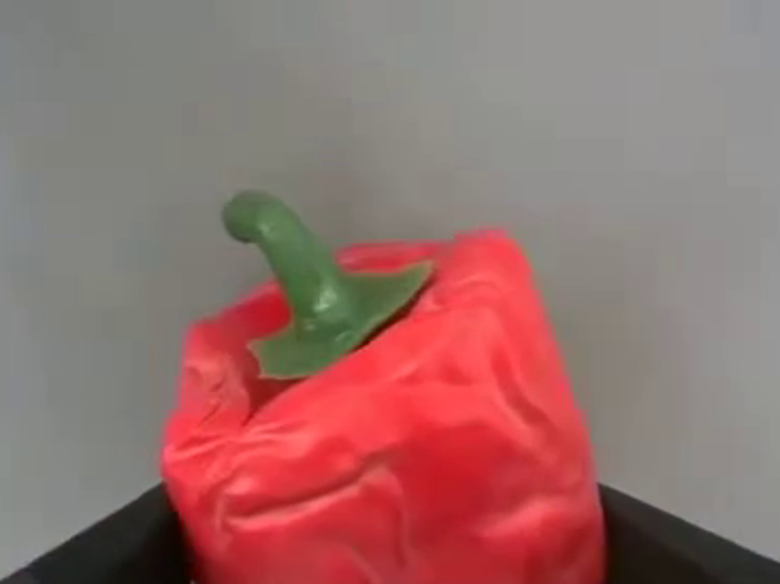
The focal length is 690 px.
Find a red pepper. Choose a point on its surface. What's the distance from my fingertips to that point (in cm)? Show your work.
Where the fingertips would meet: pixel (387, 511), depth ≈ 11.0 cm
Red pepper: pixel (382, 533), depth ≈ 8.1 cm
Ahead = object depth - fingertip depth = 8.1 - 11.0 = -2.9 cm
Right of the fingertips ≈ -0.3 cm
Down from the fingertips ≈ -0.2 cm
Total distance = √(ahead² + right² + down²) = √((-2.9)² + (-0.3)² + (-0.2)²) = 2.9 cm
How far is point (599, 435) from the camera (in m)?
0.145
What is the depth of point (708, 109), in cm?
12.4
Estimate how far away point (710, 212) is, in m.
0.130
